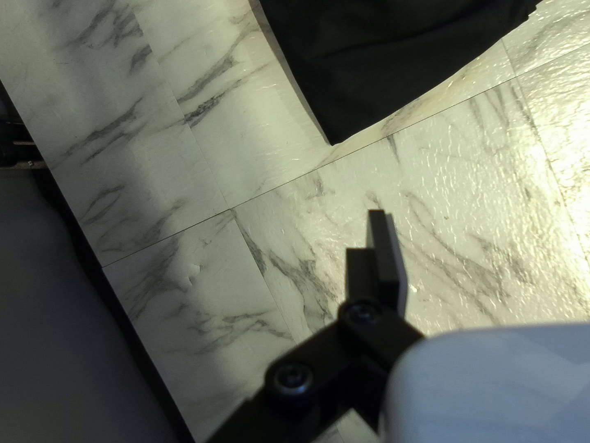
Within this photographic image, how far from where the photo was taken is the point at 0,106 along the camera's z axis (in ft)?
1.600

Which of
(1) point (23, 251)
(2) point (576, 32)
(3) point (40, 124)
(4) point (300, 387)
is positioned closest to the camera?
(4) point (300, 387)

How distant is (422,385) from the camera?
7.1 centimetres

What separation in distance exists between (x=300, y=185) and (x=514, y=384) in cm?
39.1

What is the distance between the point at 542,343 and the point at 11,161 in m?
0.528

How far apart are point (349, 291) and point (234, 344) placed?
39.0 centimetres

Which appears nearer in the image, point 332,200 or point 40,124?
point 332,200

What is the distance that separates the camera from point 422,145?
16.98 inches

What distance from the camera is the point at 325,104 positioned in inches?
16.59

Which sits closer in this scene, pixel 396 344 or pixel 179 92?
pixel 396 344

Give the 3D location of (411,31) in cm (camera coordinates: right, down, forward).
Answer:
(10.1, -16.5, 38.9)

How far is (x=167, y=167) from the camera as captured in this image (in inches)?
18.51

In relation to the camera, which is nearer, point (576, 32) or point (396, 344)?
point (396, 344)

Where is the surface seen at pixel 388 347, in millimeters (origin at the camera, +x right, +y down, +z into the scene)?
(20, 27, 95)

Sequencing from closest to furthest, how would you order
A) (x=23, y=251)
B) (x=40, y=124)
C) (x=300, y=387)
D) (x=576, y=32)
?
(x=300, y=387)
(x=576, y=32)
(x=23, y=251)
(x=40, y=124)

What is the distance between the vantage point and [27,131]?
1.609 ft

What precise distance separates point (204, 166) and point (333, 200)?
0.134 meters

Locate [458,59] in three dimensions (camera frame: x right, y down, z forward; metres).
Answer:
(0.145, -0.144, 0.393)

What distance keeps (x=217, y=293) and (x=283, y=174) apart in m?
0.143

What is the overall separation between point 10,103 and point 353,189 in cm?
36.2

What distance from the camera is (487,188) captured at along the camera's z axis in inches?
16.83

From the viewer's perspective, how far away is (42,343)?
42.7cm

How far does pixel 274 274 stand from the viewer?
18.46 inches
